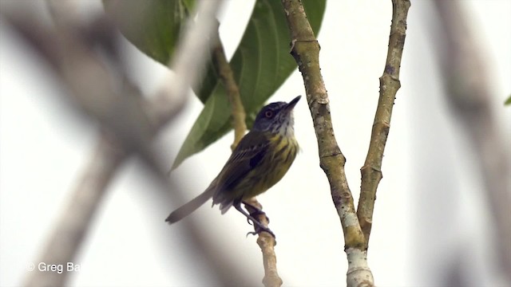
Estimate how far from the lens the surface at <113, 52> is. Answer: It's 11.4 in away.
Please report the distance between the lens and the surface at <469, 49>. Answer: 12.0 in from the camera.
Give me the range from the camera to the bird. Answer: 23.4 in from the camera.
